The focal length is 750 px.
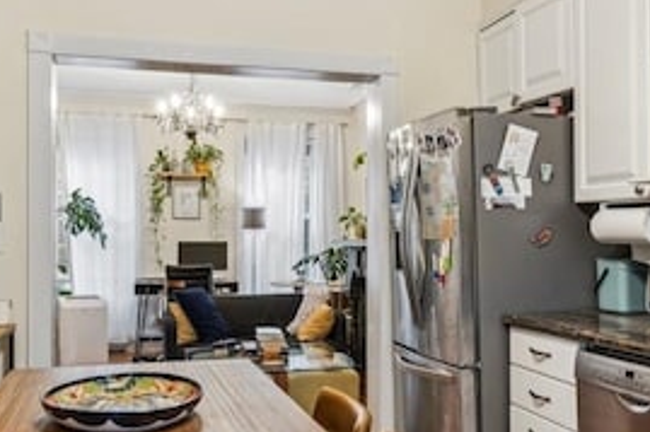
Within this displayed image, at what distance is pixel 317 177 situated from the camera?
838cm

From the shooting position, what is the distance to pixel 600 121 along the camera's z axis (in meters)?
2.77

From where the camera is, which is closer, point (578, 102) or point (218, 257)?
point (578, 102)

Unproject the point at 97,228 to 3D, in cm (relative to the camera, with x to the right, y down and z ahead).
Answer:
(-227, 13, 760)

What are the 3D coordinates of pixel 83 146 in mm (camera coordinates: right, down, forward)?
(-2466, -703, 7811)

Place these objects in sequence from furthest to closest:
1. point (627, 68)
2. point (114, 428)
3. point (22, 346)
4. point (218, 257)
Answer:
point (218, 257)
point (22, 346)
point (627, 68)
point (114, 428)

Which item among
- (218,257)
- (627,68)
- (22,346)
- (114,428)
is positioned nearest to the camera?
(114,428)

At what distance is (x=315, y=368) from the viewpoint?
424 cm

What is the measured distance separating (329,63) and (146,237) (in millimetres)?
4979

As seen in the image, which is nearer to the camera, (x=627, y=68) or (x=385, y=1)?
(x=627, y=68)

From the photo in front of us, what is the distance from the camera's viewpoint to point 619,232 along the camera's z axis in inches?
104

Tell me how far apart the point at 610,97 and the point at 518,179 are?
45 centimetres

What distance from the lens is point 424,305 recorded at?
10.3ft

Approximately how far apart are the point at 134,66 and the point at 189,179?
474cm

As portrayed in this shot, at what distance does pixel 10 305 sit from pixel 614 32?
258 centimetres

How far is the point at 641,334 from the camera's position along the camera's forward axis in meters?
2.22

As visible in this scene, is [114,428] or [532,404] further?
[532,404]

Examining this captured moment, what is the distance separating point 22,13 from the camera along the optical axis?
3.22m

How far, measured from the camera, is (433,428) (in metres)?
3.08

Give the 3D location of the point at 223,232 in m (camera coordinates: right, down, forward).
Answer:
(-1.10, 0.20, 8.21)

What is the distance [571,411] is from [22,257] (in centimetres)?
225

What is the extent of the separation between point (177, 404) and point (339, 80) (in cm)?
246

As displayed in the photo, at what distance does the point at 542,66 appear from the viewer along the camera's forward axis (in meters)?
3.13
